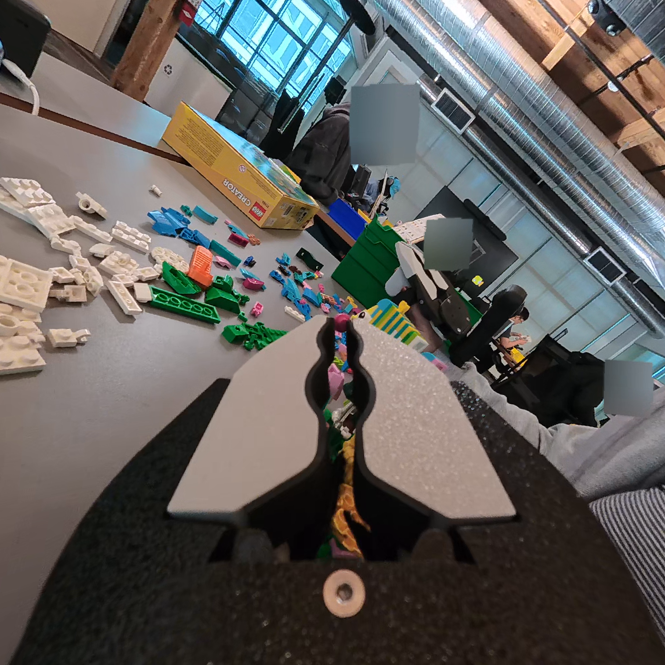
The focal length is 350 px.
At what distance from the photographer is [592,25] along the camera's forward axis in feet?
11.200

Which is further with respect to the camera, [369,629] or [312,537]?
[312,537]

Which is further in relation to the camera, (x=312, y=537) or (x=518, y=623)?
(x=312, y=537)

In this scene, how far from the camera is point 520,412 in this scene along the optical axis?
47.8 cm

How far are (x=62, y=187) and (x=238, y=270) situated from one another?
0.480ft

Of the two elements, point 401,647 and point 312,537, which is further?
point 312,537

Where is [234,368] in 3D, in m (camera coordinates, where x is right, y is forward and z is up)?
(-0.063, 0.231, -0.024)

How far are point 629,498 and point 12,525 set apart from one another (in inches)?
17.53

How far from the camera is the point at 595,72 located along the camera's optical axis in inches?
155.09

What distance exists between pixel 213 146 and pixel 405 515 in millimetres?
575

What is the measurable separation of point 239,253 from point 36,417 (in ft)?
0.978

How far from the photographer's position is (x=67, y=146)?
1.002 feet

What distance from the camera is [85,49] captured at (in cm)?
400.7

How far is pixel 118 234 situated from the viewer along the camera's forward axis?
248mm

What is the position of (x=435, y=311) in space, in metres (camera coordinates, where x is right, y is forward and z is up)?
(0.131, 0.451, 0.025)

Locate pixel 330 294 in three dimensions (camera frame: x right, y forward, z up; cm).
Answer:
(-0.3, 53.5, 5.4)

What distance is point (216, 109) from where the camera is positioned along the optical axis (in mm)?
4044

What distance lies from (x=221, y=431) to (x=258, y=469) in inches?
0.55

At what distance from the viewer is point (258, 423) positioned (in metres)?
0.081

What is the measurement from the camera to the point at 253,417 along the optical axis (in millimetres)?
83

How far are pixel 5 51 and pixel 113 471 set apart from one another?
39.5cm
